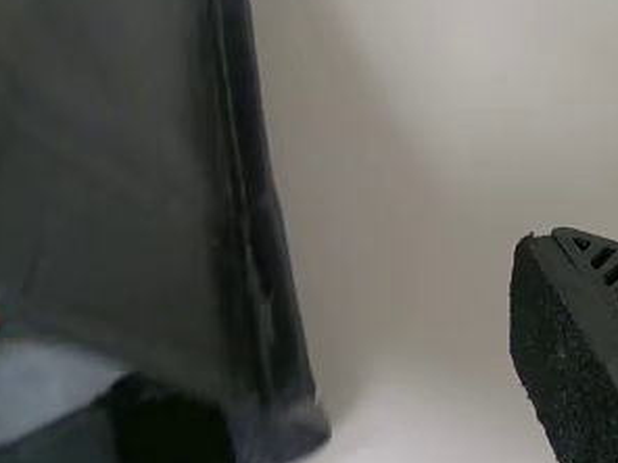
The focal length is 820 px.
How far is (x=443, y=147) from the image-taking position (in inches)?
8.00

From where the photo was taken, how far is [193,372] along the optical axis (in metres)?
0.121

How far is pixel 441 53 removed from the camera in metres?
0.211

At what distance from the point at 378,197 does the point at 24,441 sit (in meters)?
0.102

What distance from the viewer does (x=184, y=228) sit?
0.128 m

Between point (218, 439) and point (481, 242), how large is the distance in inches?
2.98

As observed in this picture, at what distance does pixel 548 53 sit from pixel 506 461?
10.0 centimetres

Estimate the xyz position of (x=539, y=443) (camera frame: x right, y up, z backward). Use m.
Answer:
(0.050, -0.046, -0.180)

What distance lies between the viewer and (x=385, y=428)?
186 mm

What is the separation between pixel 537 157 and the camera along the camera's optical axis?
199 millimetres

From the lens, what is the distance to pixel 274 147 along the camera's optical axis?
0.210 meters

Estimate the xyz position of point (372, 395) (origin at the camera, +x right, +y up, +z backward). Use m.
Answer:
(0.014, -0.037, -0.188)

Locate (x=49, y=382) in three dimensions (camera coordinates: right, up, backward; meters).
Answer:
(-0.062, -0.036, -0.196)

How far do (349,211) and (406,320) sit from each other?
0.030 meters

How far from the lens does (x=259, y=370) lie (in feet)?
0.439

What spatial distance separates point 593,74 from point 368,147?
58 millimetres

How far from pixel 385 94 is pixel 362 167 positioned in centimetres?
2.1

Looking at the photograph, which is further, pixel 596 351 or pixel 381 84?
pixel 381 84

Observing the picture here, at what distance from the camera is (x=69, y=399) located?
0.636 feet
